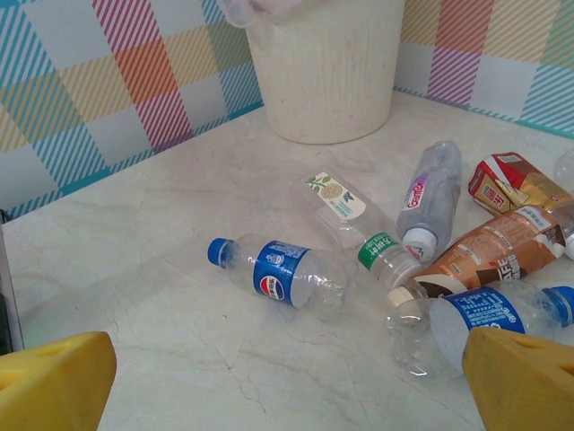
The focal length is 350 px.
Query: How much distance separates the camera from the point at (378, 131)?
Result: approx. 58.6 centimeters
Query: Does the point at (116, 157) or the plastic bottles seen at (282, 274) sit farther from the camera?
Result: the point at (116, 157)
Query: How far back from the point at (149, 391) is the point at (488, 112) along the optical axis?
Result: approx. 30.9 centimeters
Query: Give me the depth of the point at (569, 230).
Result: approx. 33.1 centimeters
Query: How much distance separates the camera from the point at (143, 329)?
Result: approx. 35.4 centimeters
Query: How far off is the point at (161, 233) from whoever took this picture?
Result: approx. 46.2 centimeters
Query: What is the true 3D distance from the point at (161, 233) to the point at (569, 230)?
Result: approx. 45.0 centimeters
Query: The point at (116, 157) is how far from the plastic bottles seen at (282, 274)?
Result: approx. 47.8 centimeters
